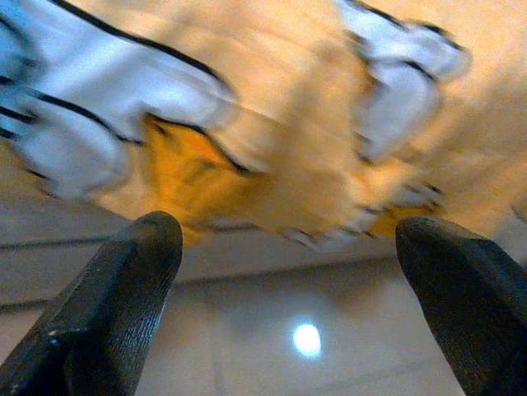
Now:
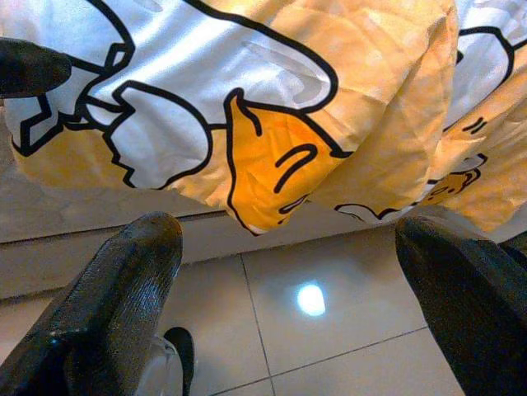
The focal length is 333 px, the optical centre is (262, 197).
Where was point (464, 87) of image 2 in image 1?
[389, 115]
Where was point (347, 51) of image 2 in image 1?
[244, 72]
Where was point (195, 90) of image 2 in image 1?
[107, 106]
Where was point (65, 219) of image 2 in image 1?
[4, 230]
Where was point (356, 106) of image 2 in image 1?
[252, 124]
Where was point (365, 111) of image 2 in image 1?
[261, 129]
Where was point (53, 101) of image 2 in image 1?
out of view
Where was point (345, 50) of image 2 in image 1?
[242, 72]
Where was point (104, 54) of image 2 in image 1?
[11, 67]
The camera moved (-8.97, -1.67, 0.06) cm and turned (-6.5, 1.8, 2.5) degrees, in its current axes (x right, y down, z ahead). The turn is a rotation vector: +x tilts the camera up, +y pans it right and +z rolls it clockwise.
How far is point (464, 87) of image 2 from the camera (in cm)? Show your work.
Same point in image 1: (389, 115)
Lens distortion: small
Corrected for the turn = (389, 115) rotated by (6.5, -1.8, -2.5) degrees = (377, 69)
Parallax in x = 377 − 464 = -87 px
Pixels from centre = 377 − 262 = 115 px
Depth = (focal length × move right − pixels from centre × move ahead) ÷ parallax = (333 × (-8.97) − 115 × 0.06) ÷ (-87) = (-2987.01 − 6.9) ÷ (-87) = -2993.91 ÷ (-87) = 34.4 cm
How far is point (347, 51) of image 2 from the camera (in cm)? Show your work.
Same point in image 1: (244, 72)
Lens distortion: small
Corrected for the turn = (244, 72) rotated by (6.5, -1.8, -2.5) degrees = (226, 28)
Parallax in x = 226 − 347 = -121 px
Pixels from centre = 226 − 262 = -36 px
Depth = (focal length × move right − pixels from centre × move ahead) ÷ parallax = (333 × (-8.97) − (-36) × 0.06) ÷ (-121) = (-2987.01 − (-2.16)) ÷ (-121) = -2984.85 ÷ (-121) = 24.7 cm
